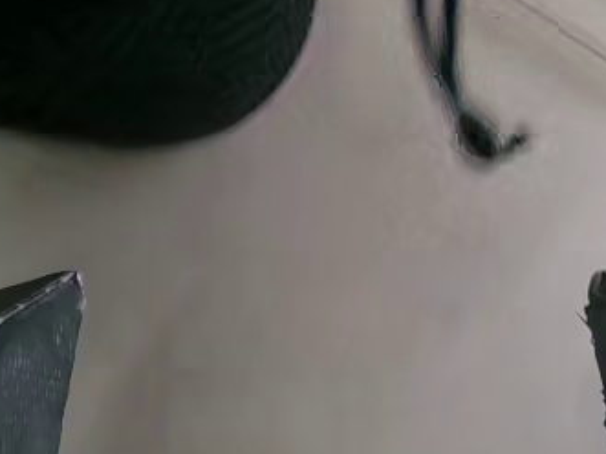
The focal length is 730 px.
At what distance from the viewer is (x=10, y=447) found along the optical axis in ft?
0.24

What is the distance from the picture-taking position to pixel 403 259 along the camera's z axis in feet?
0.47

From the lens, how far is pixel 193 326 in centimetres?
12.5

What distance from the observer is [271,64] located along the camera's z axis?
0.15 metres

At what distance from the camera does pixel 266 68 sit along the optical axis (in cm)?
15.2

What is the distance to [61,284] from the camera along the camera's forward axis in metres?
0.09

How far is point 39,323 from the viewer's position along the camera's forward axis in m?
0.08

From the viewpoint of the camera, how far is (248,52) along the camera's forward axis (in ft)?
0.47

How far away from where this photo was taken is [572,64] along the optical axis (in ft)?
0.60
